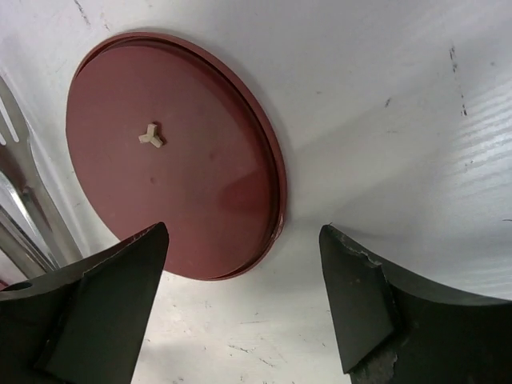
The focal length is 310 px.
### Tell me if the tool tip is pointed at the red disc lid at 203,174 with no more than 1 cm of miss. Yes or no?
No

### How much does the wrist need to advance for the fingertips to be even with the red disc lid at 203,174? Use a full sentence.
Depth-wise, along the approach, the red disc lid at 203,174 lies in front of the fingers by 2.5 cm.

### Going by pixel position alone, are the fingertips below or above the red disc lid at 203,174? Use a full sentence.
The fingertips appear below the red disc lid at 203,174 in the shot.

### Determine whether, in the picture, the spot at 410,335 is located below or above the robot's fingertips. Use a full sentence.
In the picture, the spot at 410,335 is below the robot's fingertips.

